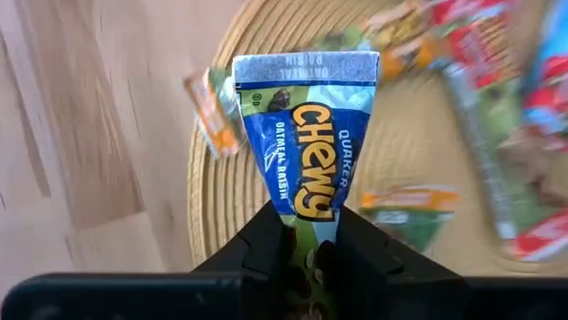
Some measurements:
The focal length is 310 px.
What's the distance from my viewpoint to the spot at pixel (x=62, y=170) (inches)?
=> 6.2 inches
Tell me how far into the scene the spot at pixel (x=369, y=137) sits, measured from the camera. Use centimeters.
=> 16.4 centimeters
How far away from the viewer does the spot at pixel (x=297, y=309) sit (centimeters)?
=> 8.2 centimeters
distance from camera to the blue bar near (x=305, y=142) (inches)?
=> 3.4 inches
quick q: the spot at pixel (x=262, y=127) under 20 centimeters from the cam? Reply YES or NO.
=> YES
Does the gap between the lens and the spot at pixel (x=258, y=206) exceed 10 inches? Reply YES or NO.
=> NO
